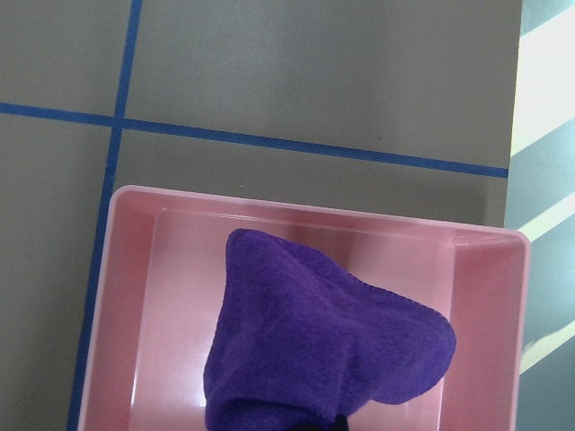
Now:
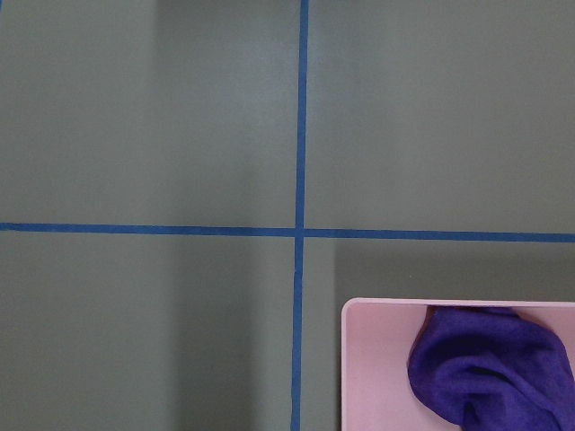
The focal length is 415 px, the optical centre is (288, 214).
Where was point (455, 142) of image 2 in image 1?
[311, 42]
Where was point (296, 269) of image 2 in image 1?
[109, 164]
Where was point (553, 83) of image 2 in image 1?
out of view
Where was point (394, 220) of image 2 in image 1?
[230, 121]
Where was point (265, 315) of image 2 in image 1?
[66, 211]
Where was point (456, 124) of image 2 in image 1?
[316, 22]
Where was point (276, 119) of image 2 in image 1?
out of view
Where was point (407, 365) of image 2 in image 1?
[220, 278]
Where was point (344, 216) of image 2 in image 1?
[173, 110]
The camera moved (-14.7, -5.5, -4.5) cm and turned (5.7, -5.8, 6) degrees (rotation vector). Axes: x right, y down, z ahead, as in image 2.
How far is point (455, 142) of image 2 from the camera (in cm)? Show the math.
Match in image 1: (311, 42)
Lens distortion: small
With the camera's turn undone = (311, 42) rotated by (-5.7, 5.8, -6) degrees = (336, 84)
Disparity in x = 336 - 455 = -119 px
Pixels from centre = 336 - 288 = 48 px
Depth = (focal length × move right - pixels from centre × move ahead) / disparity = (415 × (-14.7) - 48 × (-4.5)) / (-119) = (-6100.5 - (-216)) / (-119) = -5884.5 / (-119) = 49.4 cm
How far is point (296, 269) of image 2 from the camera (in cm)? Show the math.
Match in image 1: (109, 164)
Lens distortion: small
With the camera's turn undone = (109, 164) rotated by (-5.7, 5.8, -6) degrees = (156, 223)
Disparity in x = 156 - 296 = -140 px
Pixels from centre = 156 - 288 = -132 px
Depth = (focal length × move right - pixels from centre × move ahead) / disparity = (415 × (-14.7) - (-132) × (-4.5)) / (-140) = (-6100.5 - 594) / (-140) = -6694.5 / (-140) = 47.8 cm
